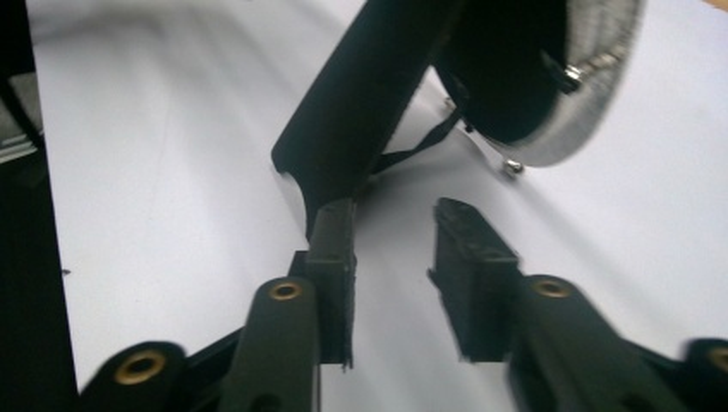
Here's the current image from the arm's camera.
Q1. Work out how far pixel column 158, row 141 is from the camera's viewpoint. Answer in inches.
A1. Approximately 8.4 in

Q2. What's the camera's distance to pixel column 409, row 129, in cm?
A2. Approximately 22.5 cm

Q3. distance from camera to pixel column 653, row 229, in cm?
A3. Approximately 18.8 cm

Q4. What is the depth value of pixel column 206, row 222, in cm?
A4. Approximately 18.3 cm

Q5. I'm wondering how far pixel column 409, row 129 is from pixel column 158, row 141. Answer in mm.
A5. Approximately 147 mm

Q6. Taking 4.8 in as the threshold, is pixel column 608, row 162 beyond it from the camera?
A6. Yes

